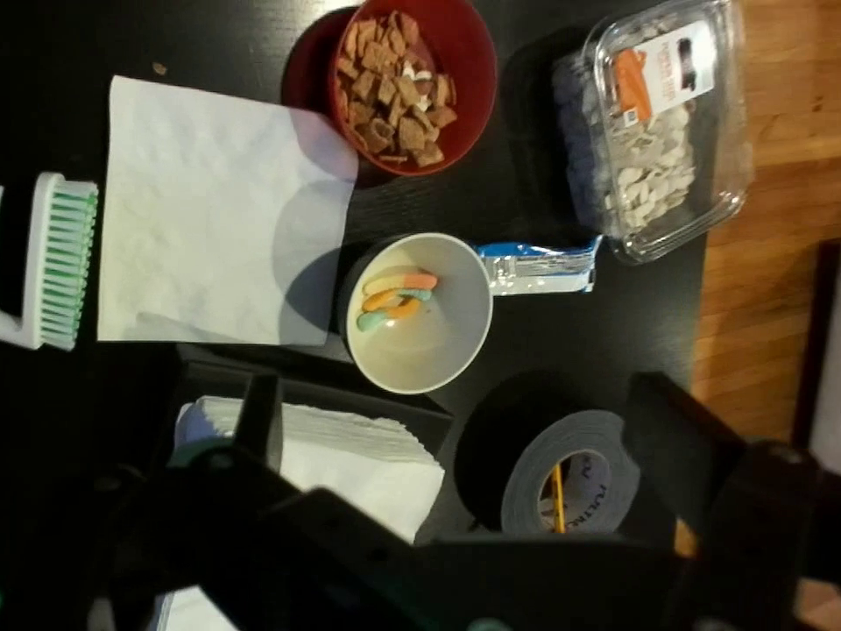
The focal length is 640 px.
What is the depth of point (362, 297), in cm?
48.1
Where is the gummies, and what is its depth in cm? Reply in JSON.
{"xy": [399, 284], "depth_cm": 48.1}
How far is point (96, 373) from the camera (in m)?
0.43
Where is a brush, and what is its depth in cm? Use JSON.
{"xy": [44, 263], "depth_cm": 37.0}
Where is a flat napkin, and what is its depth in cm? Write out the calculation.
Pixel: (219, 219)
Endpoints: (220, 343), (235, 97)
Apparent span = sqrt((235 - 220)^2 + (343 - 97)^2) = 246 px
Physical span ≈ 16.7 cm
Depth = focal length * physical span / apparent span = 640 * 16.7 / 246 = 43.4 cm
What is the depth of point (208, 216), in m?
0.43
